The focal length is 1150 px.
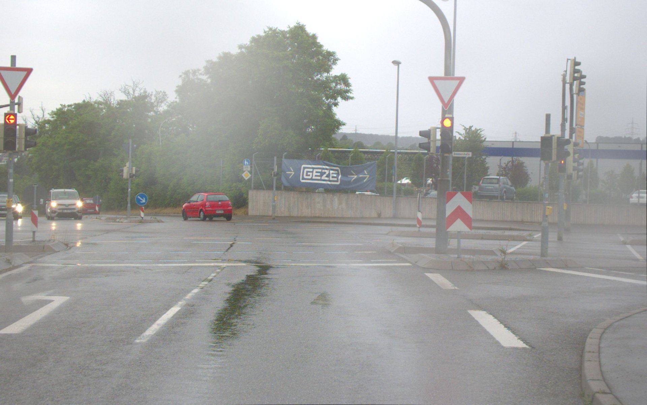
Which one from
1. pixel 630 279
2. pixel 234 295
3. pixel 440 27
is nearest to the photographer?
pixel 234 295

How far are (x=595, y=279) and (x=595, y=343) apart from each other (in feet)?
32.2

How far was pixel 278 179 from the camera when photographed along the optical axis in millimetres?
68104

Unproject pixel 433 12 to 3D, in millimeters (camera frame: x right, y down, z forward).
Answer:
(2461, -4043, 25339)

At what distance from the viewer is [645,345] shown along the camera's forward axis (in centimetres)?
1095

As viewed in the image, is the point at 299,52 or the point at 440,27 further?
the point at 299,52

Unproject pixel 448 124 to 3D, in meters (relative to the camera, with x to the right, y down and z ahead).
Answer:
(2.41, -1.40, 21.92)

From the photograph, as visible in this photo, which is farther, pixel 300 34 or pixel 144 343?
pixel 300 34

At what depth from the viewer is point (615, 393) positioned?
8.18 m

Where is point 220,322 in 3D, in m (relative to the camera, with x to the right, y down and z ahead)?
(-1.10, 1.35, 12.62)

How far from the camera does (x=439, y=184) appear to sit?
2198cm

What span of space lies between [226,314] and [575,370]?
4.91 meters

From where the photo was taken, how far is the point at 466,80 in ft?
83.3

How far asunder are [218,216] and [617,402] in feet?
170

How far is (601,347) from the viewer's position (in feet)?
34.6

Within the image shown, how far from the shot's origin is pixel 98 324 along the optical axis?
12.3m

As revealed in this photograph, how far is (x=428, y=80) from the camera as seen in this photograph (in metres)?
25.5

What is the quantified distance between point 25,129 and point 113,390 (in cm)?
871

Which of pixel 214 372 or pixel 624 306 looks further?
pixel 624 306

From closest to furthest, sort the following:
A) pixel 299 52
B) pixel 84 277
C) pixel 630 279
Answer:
pixel 84 277 < pixel 630 279 < pixel 299 52

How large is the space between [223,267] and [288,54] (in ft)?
151

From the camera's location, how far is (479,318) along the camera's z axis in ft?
44.3

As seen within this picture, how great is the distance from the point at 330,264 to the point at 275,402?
14.2 metres
